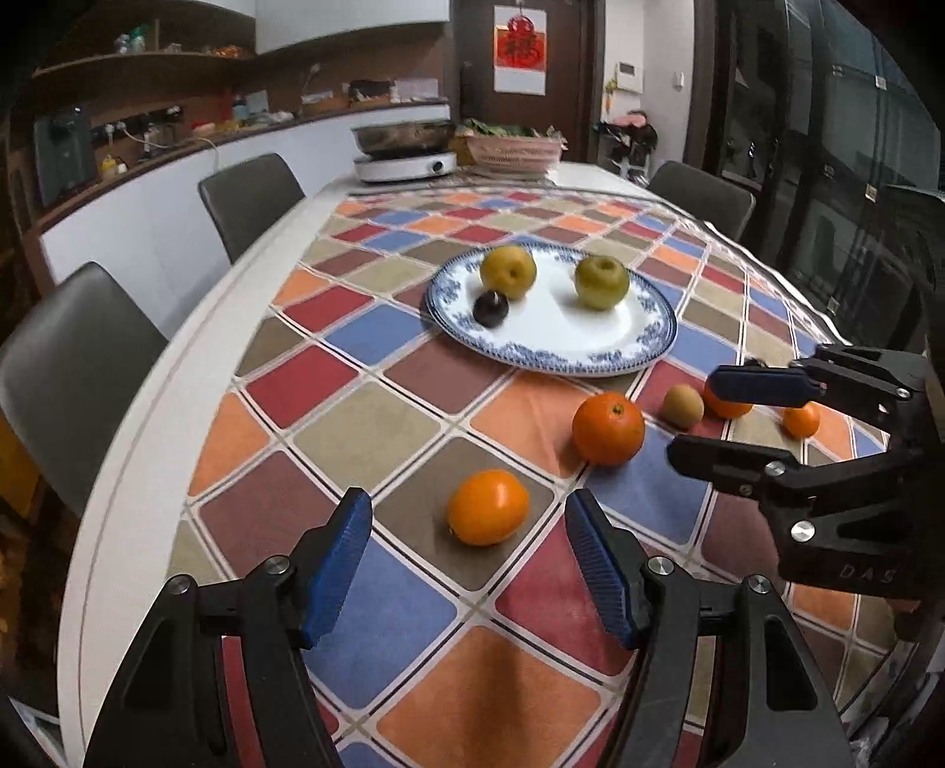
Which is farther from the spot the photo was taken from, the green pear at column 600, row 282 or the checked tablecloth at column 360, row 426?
green pear
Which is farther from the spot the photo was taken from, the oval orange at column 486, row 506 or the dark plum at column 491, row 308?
dark plum
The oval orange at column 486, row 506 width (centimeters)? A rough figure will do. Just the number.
4
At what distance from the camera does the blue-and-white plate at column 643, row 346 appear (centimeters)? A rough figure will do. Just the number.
25
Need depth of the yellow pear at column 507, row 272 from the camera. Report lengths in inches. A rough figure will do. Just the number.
11
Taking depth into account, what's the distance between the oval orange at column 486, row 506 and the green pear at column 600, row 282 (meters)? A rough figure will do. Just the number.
0.21
